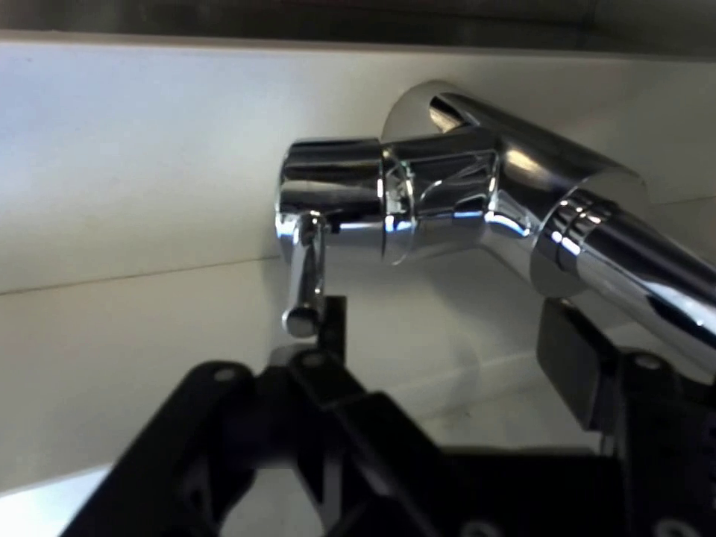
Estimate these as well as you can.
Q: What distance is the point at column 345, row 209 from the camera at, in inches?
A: 7.3 in
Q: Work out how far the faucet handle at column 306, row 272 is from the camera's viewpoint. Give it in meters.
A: 0.156 m
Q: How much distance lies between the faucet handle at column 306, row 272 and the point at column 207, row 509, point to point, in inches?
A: 2.9 in
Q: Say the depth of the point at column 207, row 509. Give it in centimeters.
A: 9.7 cm
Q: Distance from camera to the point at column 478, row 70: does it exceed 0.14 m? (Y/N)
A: Y
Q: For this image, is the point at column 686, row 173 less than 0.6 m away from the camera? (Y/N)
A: Y
